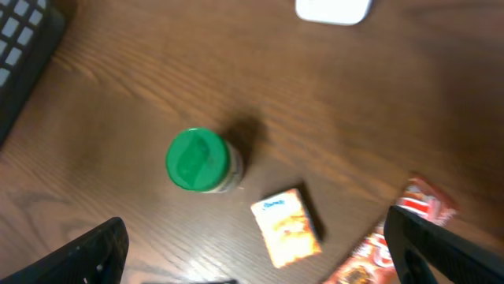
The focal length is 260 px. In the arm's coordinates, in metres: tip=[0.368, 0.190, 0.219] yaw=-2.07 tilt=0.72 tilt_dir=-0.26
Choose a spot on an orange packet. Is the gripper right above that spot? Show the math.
Orange packet: pixel (280, 213)
Spot straight below the gripper: (285, 219)
Gap right in the picture ≈ -0.005 m
Gap up in the picture ≈ 0.007 m
Picture right, in the arm's axes = (cos(yaw), sin(yaw)) = (cos(-2.07), sin(-2.07)) = (-0.479, -0.878)
Picture up, in the arm's axes = (-sin(yaw), cos(yaw)) = (0.878, -0.479)
Move = gap right · picture right + gap up · picture up = -0.005 · (-0.479, -0.878) + 0.007 · (0.878, -0.479) = (0.009, 0.001) m
Goal = tip + move = (0.368, 0.190) + (0.009, 0.001) = (0.377, 0.191) m
Length of the move = √(0.009² + 0.001²) = 0.009 m
Lined up (within 0.02 m)? 0.009 < 0.02, so yes
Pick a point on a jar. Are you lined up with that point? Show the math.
Jar: pixel (203, 158)
Spot straight below the gripper: (285, 219)
Gap right in the picture ≈ -0.075 m
Gap up in the picture ≈ 0.058 m
Picture right, in the arm's axes = (cos(yaw), sin(yaw)) = (cos(-2.07), sin(-2.07)) = (-0.479, -0.878)
Picture up, in the arm's axes = (-sin(yaw), cos(yaw)) = (0.878, -0.479)
Move = gap right · picture right + gap up · picture up = -0.075 · (-0.479, -0.878) + 0.058 · (0.878, -0.479) = (0.087, 0.038) m
Goal = tip + move = (0.368, 0.190) + (0.087, 0.038) = (0.455, 0.228) m
Length of the move = √(0.087² + 0.038²) = 0.095 m
Lined up (within 0.02 m)? 0.095 ≥ 0.02, so no
